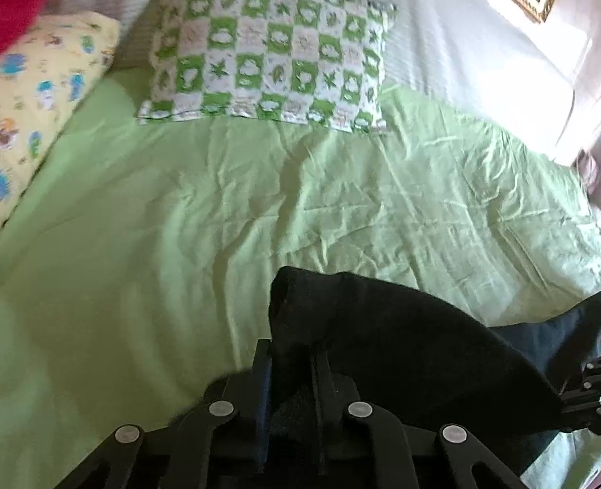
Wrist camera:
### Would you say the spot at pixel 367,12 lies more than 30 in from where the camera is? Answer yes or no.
no

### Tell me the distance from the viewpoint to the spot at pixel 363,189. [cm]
approx. 35.9 cm

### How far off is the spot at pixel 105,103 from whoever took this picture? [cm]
approx. 32.1 cm

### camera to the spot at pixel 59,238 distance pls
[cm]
approx. 20.7 cm

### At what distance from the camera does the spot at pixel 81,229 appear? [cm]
approx. 22.0 cm

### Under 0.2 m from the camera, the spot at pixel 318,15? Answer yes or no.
no

